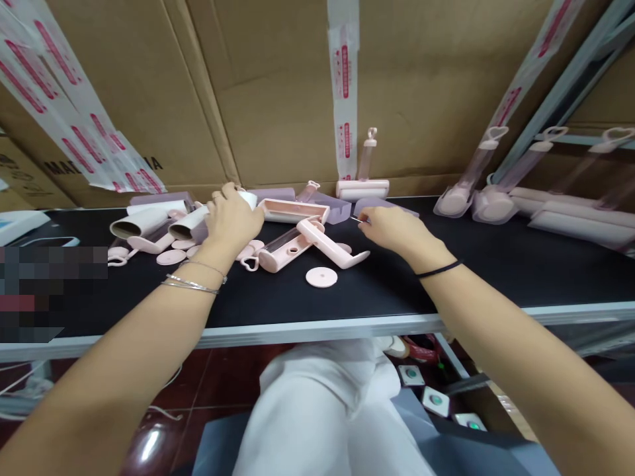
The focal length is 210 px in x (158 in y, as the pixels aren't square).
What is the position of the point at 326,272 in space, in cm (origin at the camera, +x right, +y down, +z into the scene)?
(1.1, 5.9, 27.3)

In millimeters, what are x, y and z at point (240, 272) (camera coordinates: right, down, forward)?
(-105, 61, 280)

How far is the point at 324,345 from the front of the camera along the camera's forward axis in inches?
15.77

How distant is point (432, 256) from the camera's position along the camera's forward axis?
0.736ft

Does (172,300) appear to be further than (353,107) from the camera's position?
No

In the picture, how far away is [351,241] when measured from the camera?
0.372 metres

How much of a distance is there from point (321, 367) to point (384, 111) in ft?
1.966

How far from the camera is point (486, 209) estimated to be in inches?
15.55

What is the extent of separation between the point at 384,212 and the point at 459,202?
0.723ft

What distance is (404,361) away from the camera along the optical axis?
0.859m

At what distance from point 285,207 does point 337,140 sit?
224mm

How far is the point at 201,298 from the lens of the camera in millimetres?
196

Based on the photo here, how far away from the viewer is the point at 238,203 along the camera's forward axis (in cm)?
26.9

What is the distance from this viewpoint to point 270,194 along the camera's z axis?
1.529ft

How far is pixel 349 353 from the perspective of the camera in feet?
1.366

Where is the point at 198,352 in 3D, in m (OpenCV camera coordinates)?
(-0.495, 0.631, 0.851)

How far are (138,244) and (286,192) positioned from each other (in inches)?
11.97

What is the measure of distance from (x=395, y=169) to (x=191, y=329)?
516mm

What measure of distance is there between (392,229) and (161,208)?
421 millimetres
